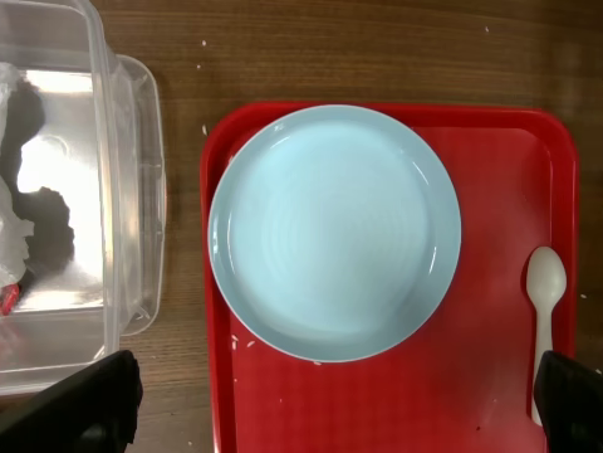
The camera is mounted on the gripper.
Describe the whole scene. A red tray sits on a dark brown wooden table, with a round pale blue plate and a white spoon on it. To the left is a clear plastic container with something white and crumpled and a bit of red inside. Black gripper fingers show at the lower corners, and a few small white bits are scattered around.
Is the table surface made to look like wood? Yes, the table has a brown wood-grain look.
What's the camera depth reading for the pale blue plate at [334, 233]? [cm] ~31 cm
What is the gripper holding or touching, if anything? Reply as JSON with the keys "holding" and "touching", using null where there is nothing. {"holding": null, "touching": null}
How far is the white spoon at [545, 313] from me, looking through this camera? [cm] ~33 cm
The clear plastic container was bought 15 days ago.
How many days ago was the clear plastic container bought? 15 days ago
